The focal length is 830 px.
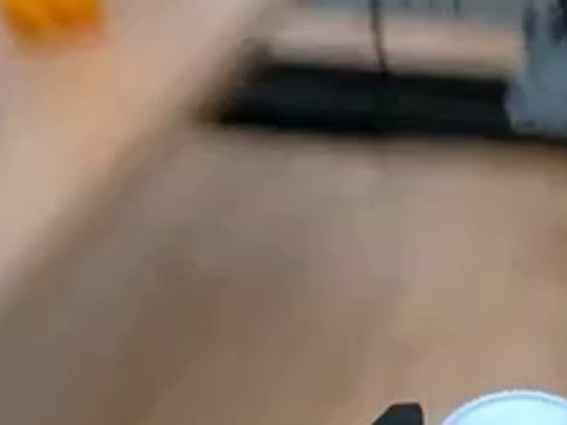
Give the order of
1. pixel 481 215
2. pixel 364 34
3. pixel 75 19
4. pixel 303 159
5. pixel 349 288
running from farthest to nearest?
pixel 364 34 > pixel 303 159 > pixel 481 215 > pixel 349 288 > pixel 75 19

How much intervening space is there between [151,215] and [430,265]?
0.560 feet

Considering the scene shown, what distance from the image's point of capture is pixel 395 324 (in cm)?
40.1

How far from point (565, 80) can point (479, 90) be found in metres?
0.06

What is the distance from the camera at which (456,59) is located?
2.012 feet

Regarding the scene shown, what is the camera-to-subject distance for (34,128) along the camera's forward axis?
29.1 centimetres

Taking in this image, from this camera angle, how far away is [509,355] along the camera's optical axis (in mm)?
373

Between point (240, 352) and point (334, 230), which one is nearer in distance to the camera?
point (240, 352)

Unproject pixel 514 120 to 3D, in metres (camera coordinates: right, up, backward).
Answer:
(0.145, 0.057, -0.506)

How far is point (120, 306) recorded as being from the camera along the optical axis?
17.39 inches

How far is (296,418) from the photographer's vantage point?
0.36 metres

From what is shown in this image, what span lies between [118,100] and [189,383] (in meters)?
0.15

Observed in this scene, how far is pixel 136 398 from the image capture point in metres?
0.39

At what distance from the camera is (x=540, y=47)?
578 millimetres

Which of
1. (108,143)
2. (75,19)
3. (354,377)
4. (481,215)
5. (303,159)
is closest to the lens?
(108,143)

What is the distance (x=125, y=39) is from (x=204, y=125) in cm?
24.3

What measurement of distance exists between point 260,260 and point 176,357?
0.259 feet

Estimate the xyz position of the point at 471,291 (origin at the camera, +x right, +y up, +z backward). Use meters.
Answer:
(0.097, -0.040, -0.413)

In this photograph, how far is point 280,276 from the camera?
444mm

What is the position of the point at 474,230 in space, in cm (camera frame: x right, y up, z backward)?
(10.7, -1.0, -45.5)

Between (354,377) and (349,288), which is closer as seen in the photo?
(354,377)

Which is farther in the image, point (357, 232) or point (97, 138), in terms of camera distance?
point (357, 232)

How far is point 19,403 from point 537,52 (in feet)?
1.31
